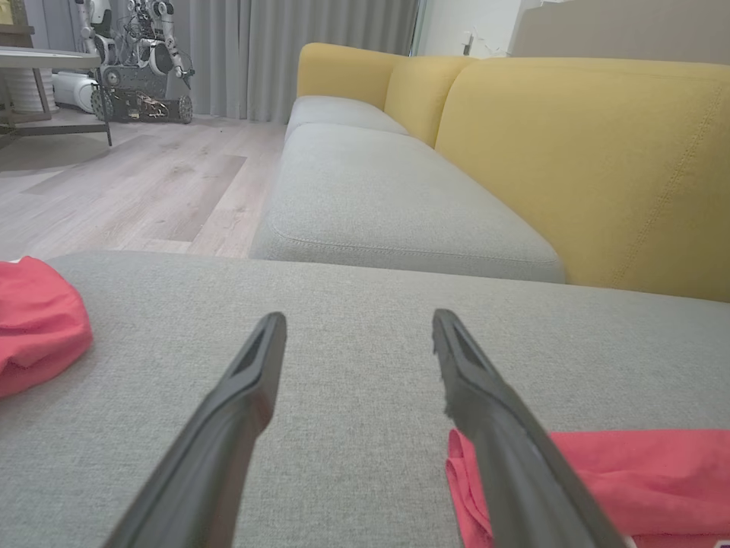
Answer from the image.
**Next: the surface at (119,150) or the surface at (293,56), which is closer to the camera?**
The surface at (119,150)

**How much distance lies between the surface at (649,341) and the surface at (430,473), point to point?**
0.302 m

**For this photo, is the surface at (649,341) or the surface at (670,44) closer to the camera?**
The surface at (649,341)

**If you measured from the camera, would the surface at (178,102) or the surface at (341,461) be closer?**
The surface at (341,461)

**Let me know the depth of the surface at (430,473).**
0.215 m

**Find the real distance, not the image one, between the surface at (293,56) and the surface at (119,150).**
1.933 m

